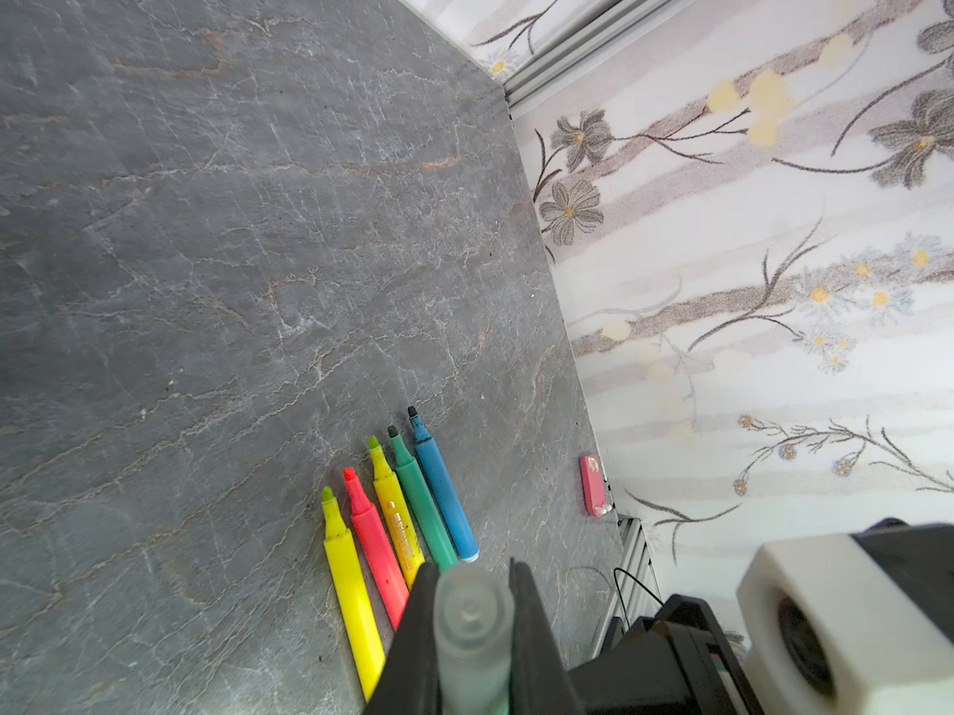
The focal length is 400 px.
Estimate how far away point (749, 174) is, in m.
0.550
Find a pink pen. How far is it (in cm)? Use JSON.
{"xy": [365, 515], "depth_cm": 23.3}
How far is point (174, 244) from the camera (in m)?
0.193
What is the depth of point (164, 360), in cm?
17.9
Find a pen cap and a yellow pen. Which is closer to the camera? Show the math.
Pen cap: at (472, 597), depth ≈ 7.8 cm
Yellow pen: at (337, 537), depth ≈ 21.7 cm
Depths: 7.8 < 21.7
Answer: pen cap
